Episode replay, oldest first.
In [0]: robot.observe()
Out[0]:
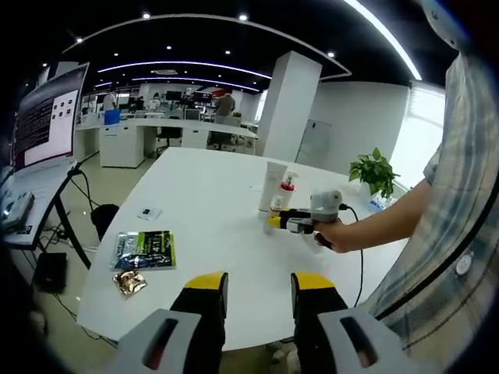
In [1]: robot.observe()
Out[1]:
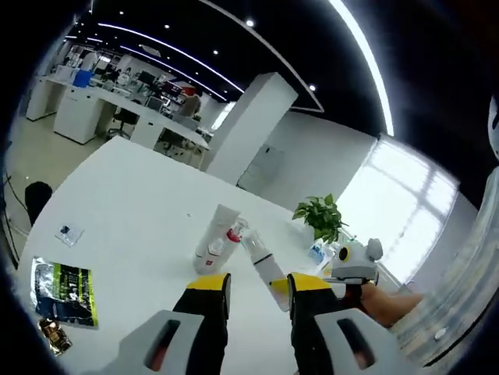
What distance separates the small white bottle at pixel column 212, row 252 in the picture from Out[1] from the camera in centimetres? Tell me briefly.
Roughly 35 centimetres from the viewpoint.
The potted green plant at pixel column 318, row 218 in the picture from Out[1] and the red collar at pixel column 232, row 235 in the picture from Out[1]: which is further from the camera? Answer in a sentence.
The farther one is the potted green plant.
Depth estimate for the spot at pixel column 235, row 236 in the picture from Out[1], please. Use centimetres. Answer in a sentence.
Its depth is about 39 centimetres.
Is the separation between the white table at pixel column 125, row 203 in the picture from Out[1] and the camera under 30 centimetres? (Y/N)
N
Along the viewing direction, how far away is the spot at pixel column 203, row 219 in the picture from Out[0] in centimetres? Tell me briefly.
Roughly 46 centimetres.
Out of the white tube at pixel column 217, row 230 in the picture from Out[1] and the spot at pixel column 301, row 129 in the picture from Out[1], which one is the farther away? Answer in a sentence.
The spot at pixel column 301, row 129 in the picture from Out[1], it's more distant.
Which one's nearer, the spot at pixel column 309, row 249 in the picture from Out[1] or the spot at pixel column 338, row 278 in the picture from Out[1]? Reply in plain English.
Looks like the spot at pixel column 338, row 278 in the picture from Out[1].
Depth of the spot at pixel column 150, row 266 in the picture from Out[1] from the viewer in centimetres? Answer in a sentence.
The camera is 29 centimetres from the spot at pixel column 150, row 266 in the picture from Out[1].
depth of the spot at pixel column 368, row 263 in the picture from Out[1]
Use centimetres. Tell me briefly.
Estimated at 19 centimetres.
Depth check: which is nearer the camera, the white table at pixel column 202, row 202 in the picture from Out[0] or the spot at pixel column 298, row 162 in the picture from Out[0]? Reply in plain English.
Closer: the white table at pixel column 202, row 202 in the picture from Out[0]
